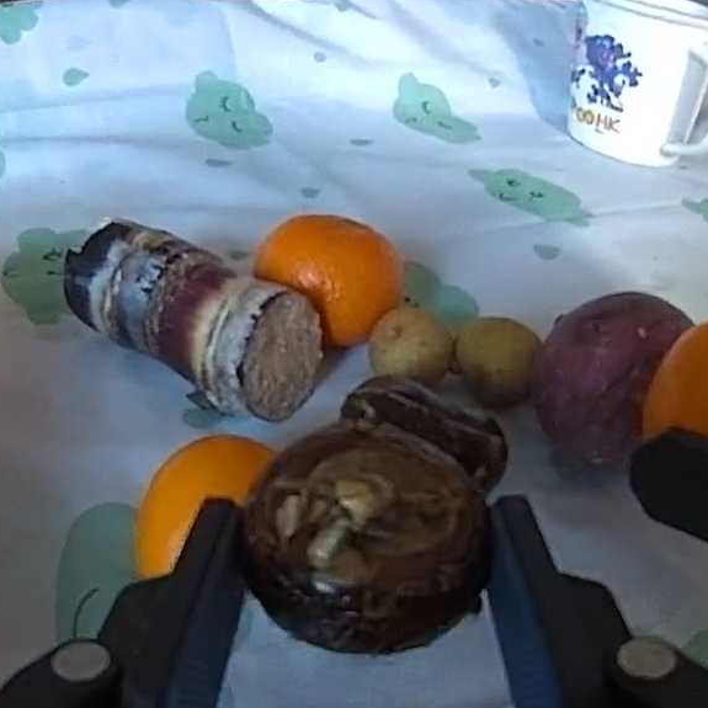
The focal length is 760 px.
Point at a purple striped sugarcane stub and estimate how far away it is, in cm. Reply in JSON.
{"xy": [195, 312], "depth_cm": 20.0}
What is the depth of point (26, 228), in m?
0.286
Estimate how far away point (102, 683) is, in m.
0.072
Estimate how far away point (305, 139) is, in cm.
38.4
